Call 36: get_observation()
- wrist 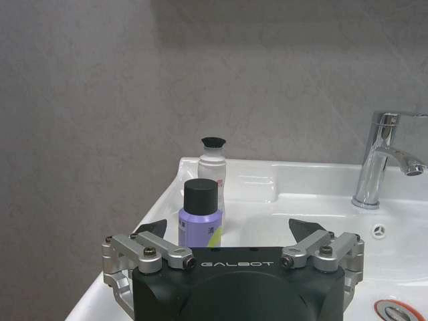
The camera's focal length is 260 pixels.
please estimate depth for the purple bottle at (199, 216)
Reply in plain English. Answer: The camera is 9.6 inches from the purple bottle at (199, 216).
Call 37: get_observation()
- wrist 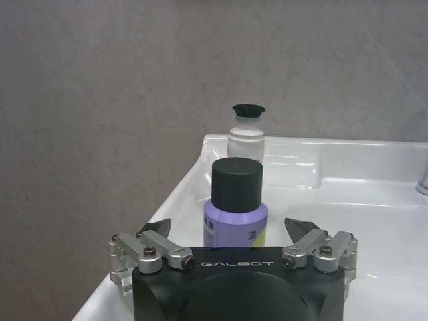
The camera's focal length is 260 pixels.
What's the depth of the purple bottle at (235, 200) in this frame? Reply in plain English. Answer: It's 6.2 inches away.
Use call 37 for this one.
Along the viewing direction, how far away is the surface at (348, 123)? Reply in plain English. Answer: 18.7 inches, roughly.
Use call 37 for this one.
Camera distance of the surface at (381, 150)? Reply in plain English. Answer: Somewhere near 18.2 inches.
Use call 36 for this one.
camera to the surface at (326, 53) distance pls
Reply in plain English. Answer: 21.0 inches or so.
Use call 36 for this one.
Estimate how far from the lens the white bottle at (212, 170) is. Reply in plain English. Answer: Maybe 14.2 inches.
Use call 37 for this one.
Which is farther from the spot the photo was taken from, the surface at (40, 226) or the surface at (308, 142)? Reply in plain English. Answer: The surface at (40, 226), it's more distant.
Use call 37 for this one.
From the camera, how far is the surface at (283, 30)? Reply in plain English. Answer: The surface at (283, 30) sits about 17.5 inches away.
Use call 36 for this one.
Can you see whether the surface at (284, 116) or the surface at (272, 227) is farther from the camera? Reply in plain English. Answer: The surface at (284, 116).
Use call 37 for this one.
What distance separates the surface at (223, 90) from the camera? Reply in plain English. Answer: Roughly 19.4 inches.
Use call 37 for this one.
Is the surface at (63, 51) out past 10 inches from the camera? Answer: yes
